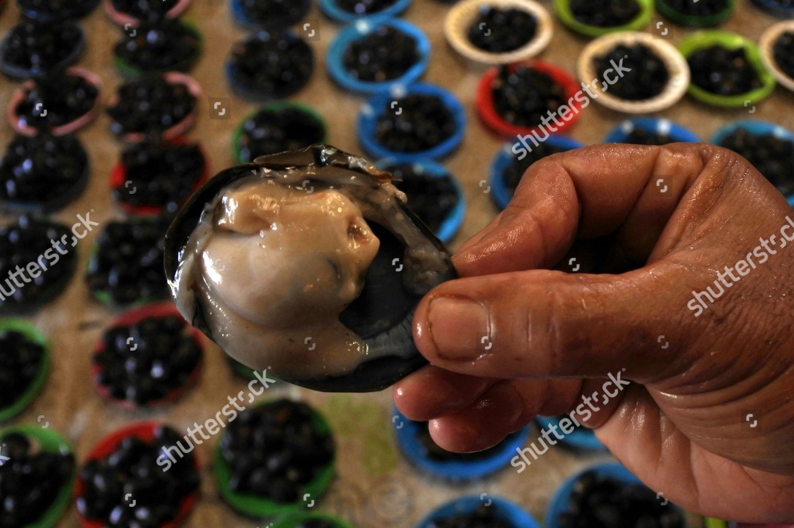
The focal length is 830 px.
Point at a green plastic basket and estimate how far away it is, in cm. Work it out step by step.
Pixel: (267, 504)
Opposite edges: (220, 496), (333, 467)
Apparent span = √((333 − 220)² + (496 − 467)²) = 117 px
Physical span ≈ 15.9 cm
Distance from the camera = focal length × physical span ÷ apparent span = 830 × 15.9 ÷ 117 = 112.8 cm
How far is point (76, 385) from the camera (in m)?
1.270
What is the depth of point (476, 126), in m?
1.549
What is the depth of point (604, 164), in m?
0.837
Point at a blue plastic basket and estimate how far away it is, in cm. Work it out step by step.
Pixel: (454, 465)
Opposite edges: (397, 443), (508, 462)
Apparent span = √((508 − 397)² + (462 − 443)²) = 113 px
Physical span ≈ 15.6 cm
Distance from the camera = focal length × physical span ÷ apparent span = 830 × 15.6 ÷ 113 = 114.6 cm
